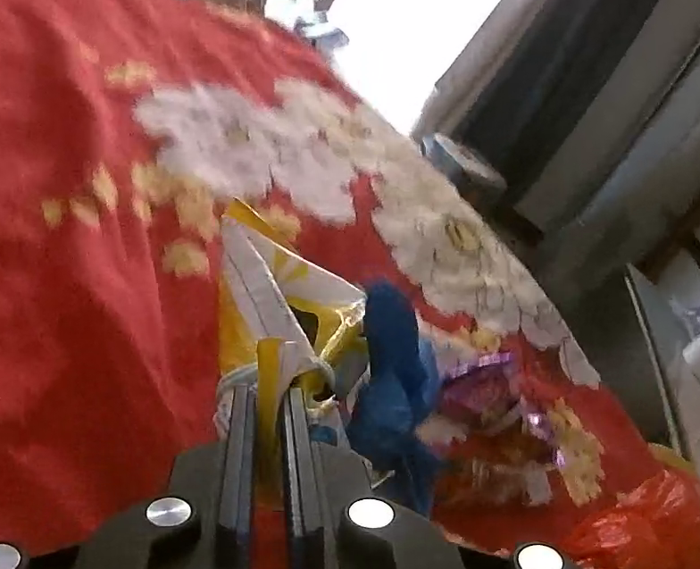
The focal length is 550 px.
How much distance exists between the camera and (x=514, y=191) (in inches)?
86.61

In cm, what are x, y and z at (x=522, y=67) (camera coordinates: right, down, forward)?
(68.3, -81.3, 191.4)

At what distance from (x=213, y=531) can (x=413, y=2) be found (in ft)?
9.817

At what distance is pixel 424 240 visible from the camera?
0.387 metres

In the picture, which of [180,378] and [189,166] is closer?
[180,378]

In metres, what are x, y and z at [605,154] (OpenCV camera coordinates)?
(1.033, -0.498, 1.976)

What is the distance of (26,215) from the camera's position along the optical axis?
200 mm

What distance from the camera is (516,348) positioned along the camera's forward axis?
0.362m

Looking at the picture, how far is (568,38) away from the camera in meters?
1.796

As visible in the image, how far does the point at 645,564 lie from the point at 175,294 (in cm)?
21.1

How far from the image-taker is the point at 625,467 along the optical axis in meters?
0.329

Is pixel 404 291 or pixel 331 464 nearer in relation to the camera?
pixel 331 464

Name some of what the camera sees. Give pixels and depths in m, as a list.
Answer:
- crumpled blue plastic bag (393,388): 0.135 m

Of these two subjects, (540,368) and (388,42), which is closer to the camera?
(540,368)

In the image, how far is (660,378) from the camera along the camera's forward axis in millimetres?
989

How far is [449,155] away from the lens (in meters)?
1.891

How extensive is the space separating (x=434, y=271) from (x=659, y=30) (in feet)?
6.683

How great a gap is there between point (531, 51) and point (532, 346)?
1845 mm
